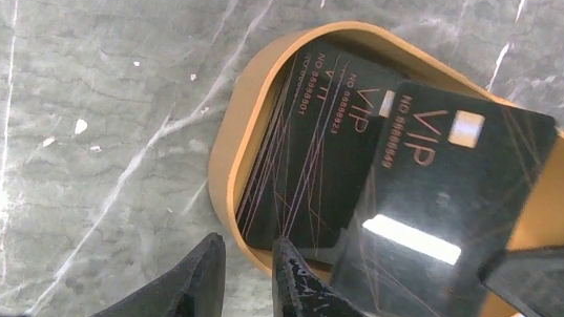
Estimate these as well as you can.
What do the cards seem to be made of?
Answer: The cards seem to be made of plastic.
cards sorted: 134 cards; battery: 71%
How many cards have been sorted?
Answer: 134 cards have been sorted.
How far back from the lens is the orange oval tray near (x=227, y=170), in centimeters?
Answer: ~16.4 centimeters.
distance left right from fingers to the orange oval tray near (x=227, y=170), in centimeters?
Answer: Left by 0.8 centimeters.
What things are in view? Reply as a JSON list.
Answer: ["tan container", "dark VIP cards", "black gripper fingers", "grey marble-patterned surface"]
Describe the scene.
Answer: A tan container with rounded corners sits on a grey, marble-patterned surface and holds several dark cards marked VIP. Another dark VIP card is closer to the camera at the right. Black gripper fingers show along the bottom and right edges.
